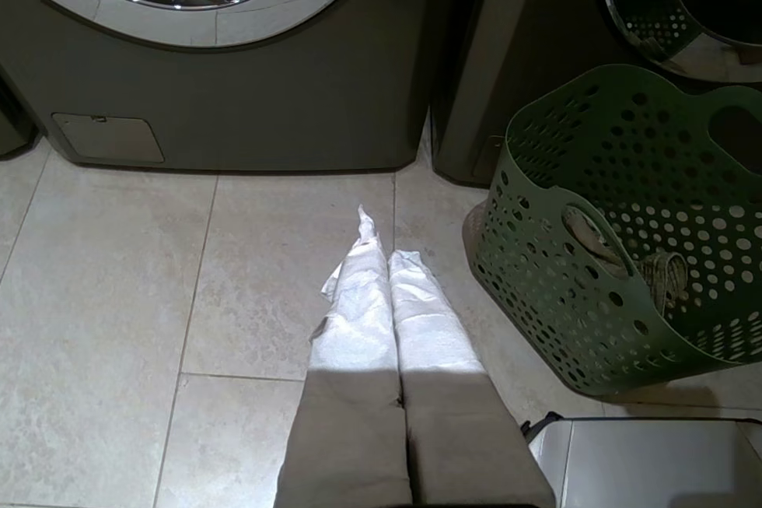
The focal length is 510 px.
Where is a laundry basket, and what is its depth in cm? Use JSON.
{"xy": [609, 152], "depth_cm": 77.2}
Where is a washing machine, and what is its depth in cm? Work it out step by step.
Position in the image: (185, 84)
Edge pixels: (11, 85), (431, 85)
Span in pixels = 431 - 11 = 420 px
Actual span ≈ 63.6 cm
Depth = focal length × actual span / span in pixels = 510 × 63.6 / 420 = 77.2 cm
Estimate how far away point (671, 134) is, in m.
0.686
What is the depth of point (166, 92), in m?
0.756
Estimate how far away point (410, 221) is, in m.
0.922
